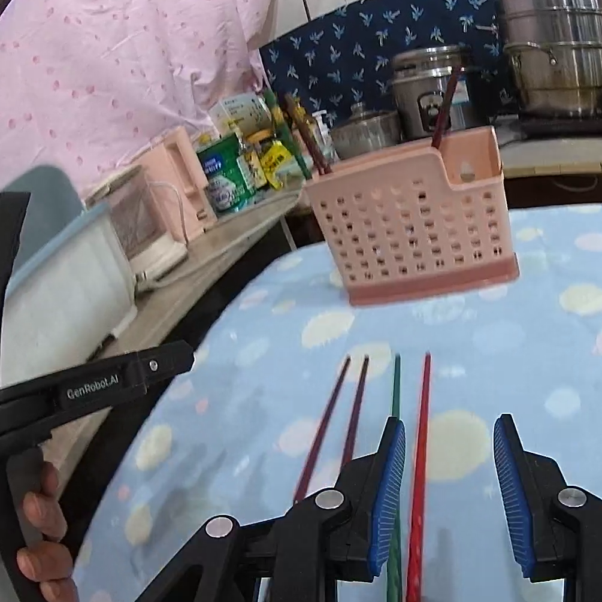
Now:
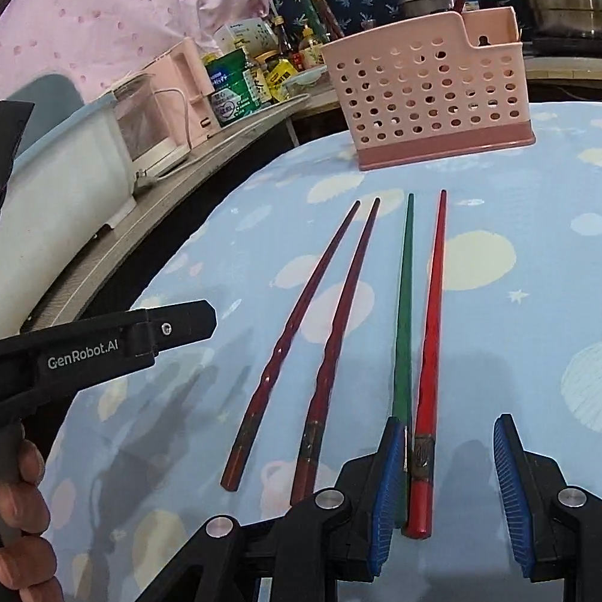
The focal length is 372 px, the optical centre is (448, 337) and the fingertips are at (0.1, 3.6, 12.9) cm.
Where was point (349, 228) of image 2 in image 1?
[342, 391]
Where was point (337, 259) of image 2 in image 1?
[333, 430]
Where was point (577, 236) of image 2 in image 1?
[549, 418]
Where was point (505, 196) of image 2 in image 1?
[486, 363]
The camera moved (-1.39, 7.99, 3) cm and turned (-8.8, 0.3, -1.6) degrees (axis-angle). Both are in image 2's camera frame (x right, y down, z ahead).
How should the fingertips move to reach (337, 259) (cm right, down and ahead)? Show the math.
In image 1: (333, 430)
Lens distortion: too large to triangulate
Depth ≈ 24.4 cm
Right of the camera ≈ -7.7 cm
Down from the camera ≈ -5.3 cm
Offset = (right, down, depth) - fingertips = (-7.7, -5.3, 24.4) - (0.1, 3.6, 12.9) = (-7.8, -8.9, 11.5) cm
Between the fingers? no
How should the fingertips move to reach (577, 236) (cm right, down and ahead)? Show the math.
In image 1: (549, 418)
Lens distortion: too large to triangulate
Depth ≈ 21.0 cm
Right of the camera ≈ 7.8 cm
Down from the camera ≈ -6.1 cm
Offset = (right, down, depth) - fingertips = (7.8, -6.1, 21.0) - (0.1, 3.6, 12.9) = (7.7, -9.7, 8.1) cm
Between the fingers? no
